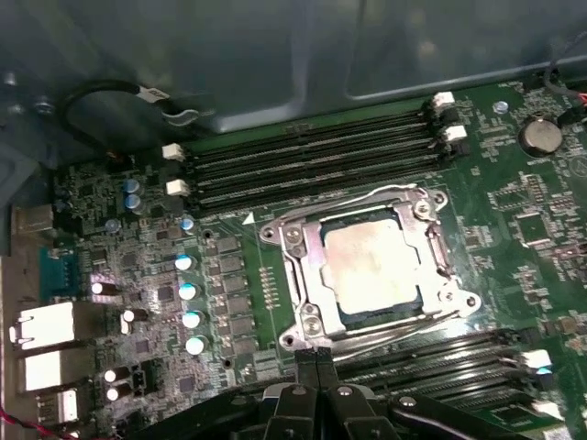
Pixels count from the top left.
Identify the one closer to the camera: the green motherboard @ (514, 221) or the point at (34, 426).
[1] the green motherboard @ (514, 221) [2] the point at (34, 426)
2
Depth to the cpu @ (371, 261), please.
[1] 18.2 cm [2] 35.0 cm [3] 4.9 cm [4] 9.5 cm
1
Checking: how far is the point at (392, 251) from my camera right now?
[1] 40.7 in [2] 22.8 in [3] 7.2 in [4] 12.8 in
3
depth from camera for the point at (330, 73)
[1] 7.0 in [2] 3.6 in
1
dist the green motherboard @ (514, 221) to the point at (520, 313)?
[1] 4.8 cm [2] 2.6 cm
1
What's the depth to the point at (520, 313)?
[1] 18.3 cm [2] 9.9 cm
1
